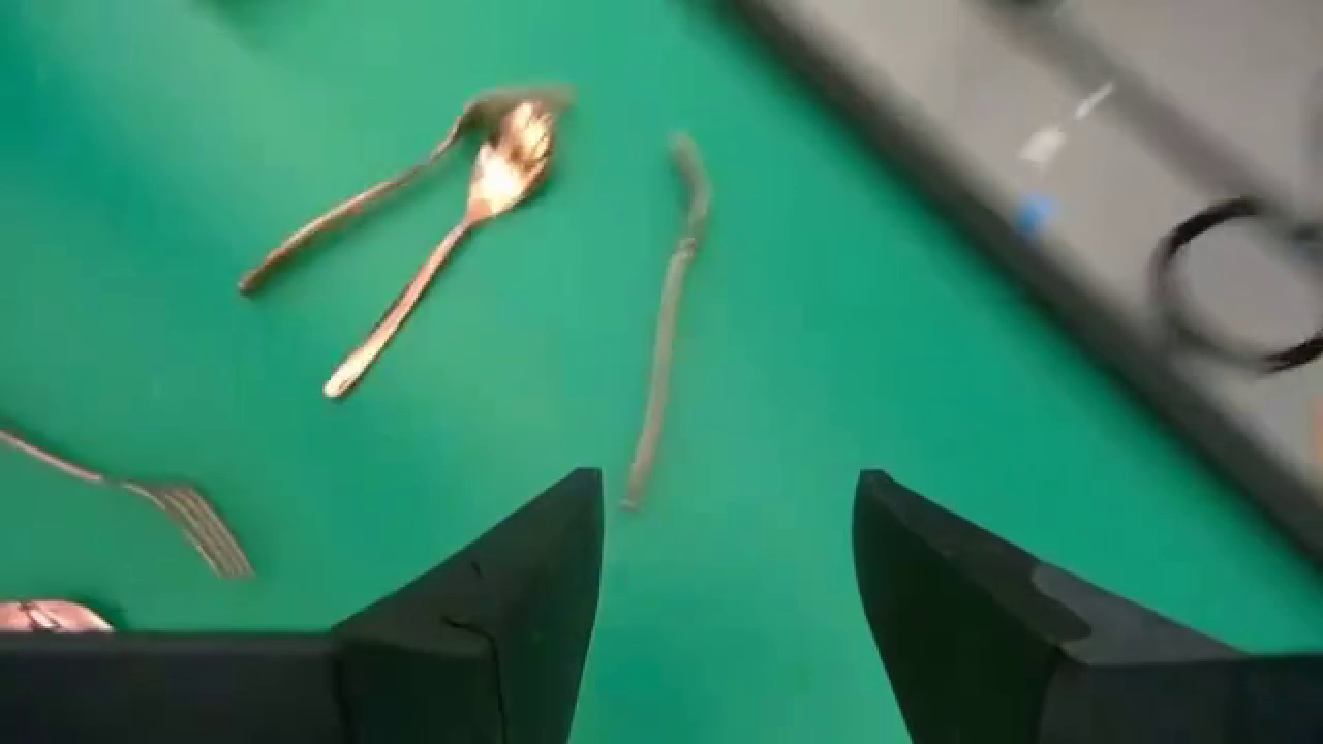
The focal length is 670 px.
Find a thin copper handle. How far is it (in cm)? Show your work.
Location: (364, 354)
Endpoints: (331, 396), (470, 218)
Size in the image = sqrt((470 - 331)**2 + (396 - 218)**2) = 226 px
Physical size ~ 10.3 cm
Depth = focal length * physical size / size in the image = 670 * 10.3 / 226 = 30.5 cm
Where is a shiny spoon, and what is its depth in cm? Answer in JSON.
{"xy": [511, 164], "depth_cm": 32.2}
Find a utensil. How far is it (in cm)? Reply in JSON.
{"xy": [172, 497], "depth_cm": 27.7}
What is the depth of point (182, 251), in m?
0.31
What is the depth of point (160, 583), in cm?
26.6
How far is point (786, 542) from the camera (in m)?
0.28
